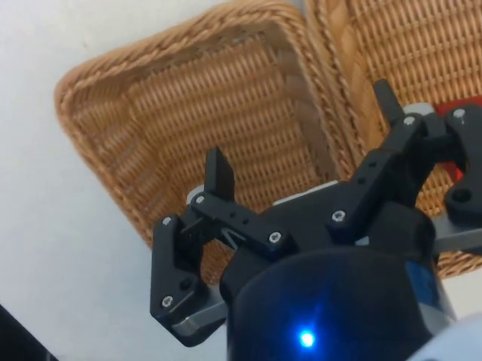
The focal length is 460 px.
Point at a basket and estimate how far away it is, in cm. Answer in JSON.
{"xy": [231, 79], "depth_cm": 37.5}
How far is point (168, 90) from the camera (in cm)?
38.4
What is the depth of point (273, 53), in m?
0.361
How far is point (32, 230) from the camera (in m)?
0.502
